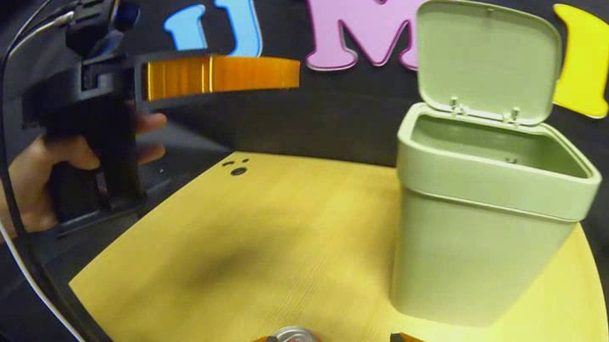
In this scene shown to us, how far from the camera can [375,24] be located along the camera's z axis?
47.0 cm

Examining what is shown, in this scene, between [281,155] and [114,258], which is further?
[281,155]

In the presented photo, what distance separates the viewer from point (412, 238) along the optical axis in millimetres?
250

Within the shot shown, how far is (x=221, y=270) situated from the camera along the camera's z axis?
44.4 centimetres

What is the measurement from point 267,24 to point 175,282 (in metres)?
0.642

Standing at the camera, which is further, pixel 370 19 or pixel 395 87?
pixel 395 87

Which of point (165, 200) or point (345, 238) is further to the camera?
point (165, 200)

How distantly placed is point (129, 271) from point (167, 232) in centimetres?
14.6

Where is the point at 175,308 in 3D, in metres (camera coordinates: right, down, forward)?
(-0.219, 0.238, 0.365)

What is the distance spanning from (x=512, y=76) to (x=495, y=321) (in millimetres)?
372

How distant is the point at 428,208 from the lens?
226mm

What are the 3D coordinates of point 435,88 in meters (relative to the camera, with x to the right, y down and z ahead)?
(0.175, -0.141, 0.343)

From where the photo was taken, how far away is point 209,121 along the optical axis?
903 millimetres

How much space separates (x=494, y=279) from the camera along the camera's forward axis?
22.1 centimetres

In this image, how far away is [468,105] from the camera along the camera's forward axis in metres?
0.333

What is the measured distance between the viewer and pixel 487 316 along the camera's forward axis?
0.249 meters

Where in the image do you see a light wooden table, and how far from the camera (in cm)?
(258, 251), 48.6 cm
